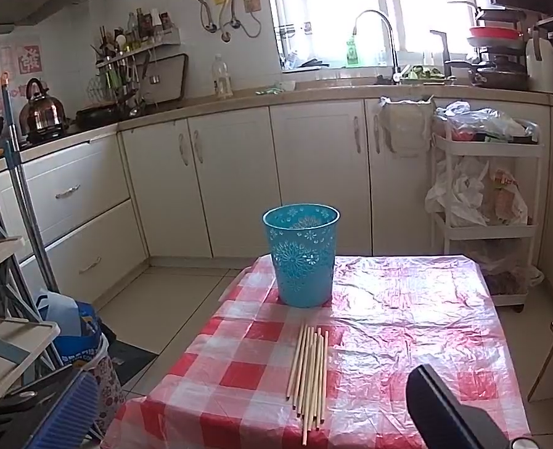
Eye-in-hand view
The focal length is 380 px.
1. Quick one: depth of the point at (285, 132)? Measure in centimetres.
It's about 148.2 centimetres away.
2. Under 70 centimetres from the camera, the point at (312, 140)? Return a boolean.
False
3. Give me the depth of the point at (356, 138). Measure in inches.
55.6 inches, roughly.
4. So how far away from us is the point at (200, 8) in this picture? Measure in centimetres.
186.1 centimetres or so.
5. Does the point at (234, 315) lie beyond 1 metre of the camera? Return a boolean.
False
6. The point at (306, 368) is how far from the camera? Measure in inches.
That's 20.2 inches.
